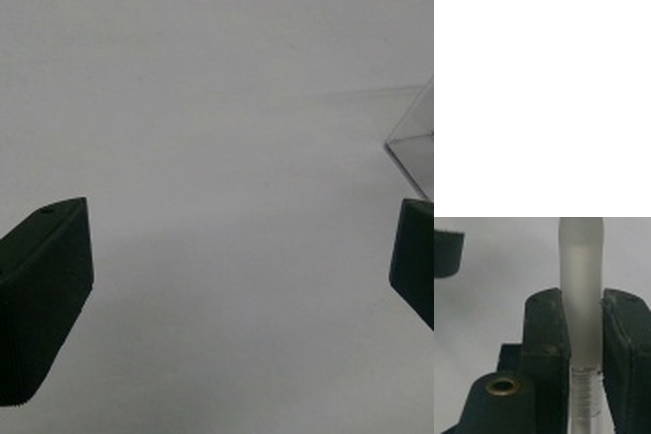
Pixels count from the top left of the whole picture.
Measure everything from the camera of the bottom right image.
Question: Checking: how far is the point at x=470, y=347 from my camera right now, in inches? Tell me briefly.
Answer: In this image, the depth of the point at x=470, y=347 is roughly 10.9 inches.

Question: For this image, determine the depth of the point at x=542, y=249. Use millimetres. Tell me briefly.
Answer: The point at x=542, y=249 appears at a camera distance of 304 millimetres.

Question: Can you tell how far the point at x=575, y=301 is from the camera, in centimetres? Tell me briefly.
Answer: The depth of the point at x=575, y=301 is 10.5 centimetres.

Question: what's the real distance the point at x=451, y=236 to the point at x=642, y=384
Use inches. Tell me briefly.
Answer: The distance separating the point at x=451, y=236 and the point at x=642, y=384 is roughly 5.4 inches.

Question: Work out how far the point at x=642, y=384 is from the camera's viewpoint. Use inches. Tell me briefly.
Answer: In this image, the depth of the point at x=642, y=384 is roughly 3.0 inches.

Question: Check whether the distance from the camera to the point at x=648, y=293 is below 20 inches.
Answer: Yes.

